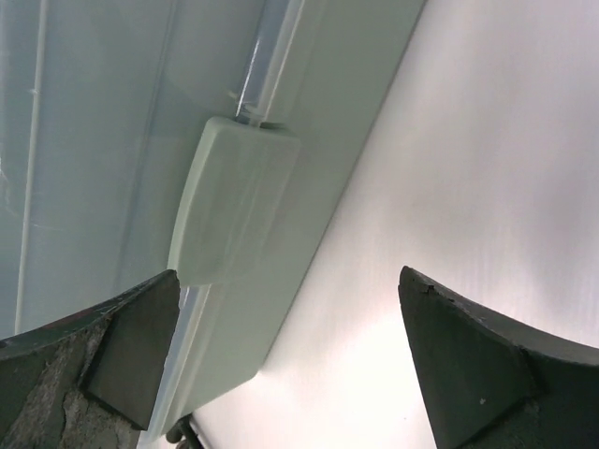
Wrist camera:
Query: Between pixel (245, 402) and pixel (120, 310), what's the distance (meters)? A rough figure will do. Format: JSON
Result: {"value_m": 0.31}
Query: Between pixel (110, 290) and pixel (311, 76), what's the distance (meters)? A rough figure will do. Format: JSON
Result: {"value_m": 0.15}
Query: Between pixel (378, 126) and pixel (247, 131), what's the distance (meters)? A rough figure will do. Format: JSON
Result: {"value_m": 0.11}
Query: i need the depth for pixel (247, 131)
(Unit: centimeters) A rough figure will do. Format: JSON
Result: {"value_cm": 17}
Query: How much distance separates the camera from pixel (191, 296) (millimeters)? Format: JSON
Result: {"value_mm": 210}
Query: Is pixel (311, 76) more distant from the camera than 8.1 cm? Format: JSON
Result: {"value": true}
